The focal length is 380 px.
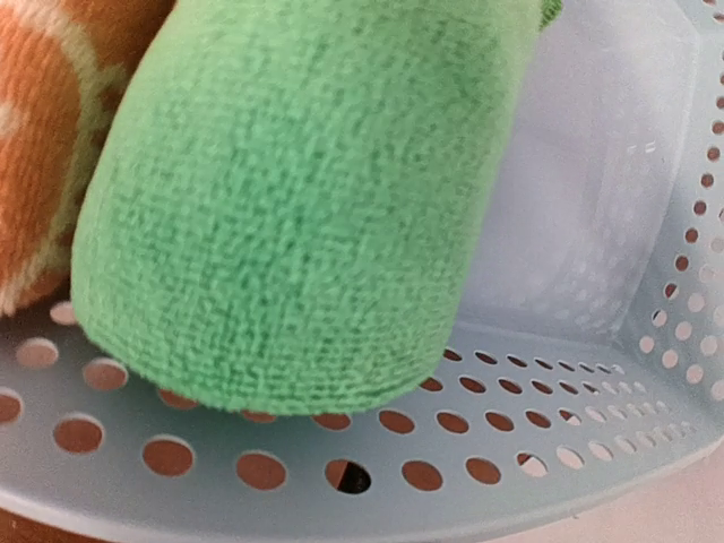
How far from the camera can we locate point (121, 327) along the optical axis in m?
0.048

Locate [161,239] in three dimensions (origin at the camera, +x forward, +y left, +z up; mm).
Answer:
(47, 28, 4)

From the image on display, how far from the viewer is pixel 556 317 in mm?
174

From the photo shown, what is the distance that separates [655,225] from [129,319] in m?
0.236

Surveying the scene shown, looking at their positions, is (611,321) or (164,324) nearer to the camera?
(164,324)

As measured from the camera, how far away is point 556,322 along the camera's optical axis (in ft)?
0.573

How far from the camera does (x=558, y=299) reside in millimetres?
172

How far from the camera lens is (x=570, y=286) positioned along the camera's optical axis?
173 millimetres

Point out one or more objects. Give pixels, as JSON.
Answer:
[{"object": "green roll", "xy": [295, 216]}]

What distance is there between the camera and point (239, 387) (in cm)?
5.1

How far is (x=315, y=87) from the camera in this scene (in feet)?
0.155

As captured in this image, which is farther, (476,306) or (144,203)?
(476,306)

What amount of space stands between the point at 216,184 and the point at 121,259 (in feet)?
0.059

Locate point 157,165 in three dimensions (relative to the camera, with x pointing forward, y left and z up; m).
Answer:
(0.046, 0.029, 0.014)

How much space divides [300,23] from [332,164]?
0.81 inches

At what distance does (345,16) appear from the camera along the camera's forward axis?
0.045m

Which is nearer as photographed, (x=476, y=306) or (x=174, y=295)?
(x=174, y=295)
